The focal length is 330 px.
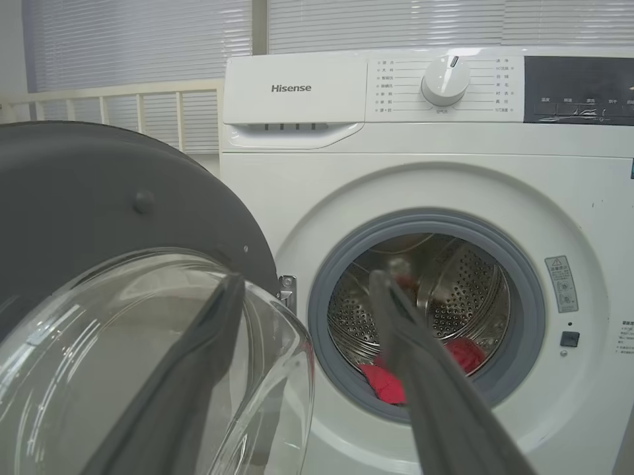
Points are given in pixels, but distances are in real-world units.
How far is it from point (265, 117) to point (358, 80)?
0.131 m

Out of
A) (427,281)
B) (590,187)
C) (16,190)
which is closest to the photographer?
(16,190)

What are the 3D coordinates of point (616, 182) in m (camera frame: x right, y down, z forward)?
(0.360, -0.066, 0.383)

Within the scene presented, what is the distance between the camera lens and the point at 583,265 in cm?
41.8

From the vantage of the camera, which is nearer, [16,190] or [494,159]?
[16,190]

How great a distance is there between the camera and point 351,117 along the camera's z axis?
41.7 cm

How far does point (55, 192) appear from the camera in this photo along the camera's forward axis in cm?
14.4

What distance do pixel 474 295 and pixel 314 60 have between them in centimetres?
61.9

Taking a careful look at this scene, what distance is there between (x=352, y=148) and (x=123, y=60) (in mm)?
1082

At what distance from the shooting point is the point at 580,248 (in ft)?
1.351

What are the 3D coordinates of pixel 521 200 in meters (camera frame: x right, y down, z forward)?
(0.261, -0.047, 0.412)

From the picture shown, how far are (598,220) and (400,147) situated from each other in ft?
0.838

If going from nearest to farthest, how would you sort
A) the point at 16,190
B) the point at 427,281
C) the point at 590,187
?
the point at 16,190
the point at 590,187
the point at 427,281

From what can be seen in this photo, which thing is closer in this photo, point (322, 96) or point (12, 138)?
point (12, 138)

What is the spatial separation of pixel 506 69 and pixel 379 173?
0.642 ft

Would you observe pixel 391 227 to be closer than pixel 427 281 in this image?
Yes

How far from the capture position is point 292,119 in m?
0.427

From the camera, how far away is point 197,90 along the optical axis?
3.297 feet

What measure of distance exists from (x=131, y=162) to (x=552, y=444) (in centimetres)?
62.0

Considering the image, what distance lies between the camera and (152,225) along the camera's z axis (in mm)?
199

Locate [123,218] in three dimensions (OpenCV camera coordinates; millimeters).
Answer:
(-111, -11, 180)

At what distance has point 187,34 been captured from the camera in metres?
1.008

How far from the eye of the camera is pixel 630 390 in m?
0.426
